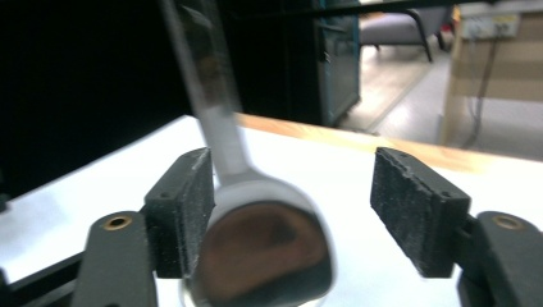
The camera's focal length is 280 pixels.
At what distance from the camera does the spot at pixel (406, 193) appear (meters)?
It's about 0.082 meters away.
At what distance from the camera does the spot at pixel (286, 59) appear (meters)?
It's about 1.478 meters away.
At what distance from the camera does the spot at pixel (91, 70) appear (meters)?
It's about 1.072 meters away.
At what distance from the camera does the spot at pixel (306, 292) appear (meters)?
It's about 0.232 meters away.
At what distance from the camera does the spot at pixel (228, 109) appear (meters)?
It's about 0.196 meters away.
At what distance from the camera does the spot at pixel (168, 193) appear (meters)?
It's about 0.076 meters away.
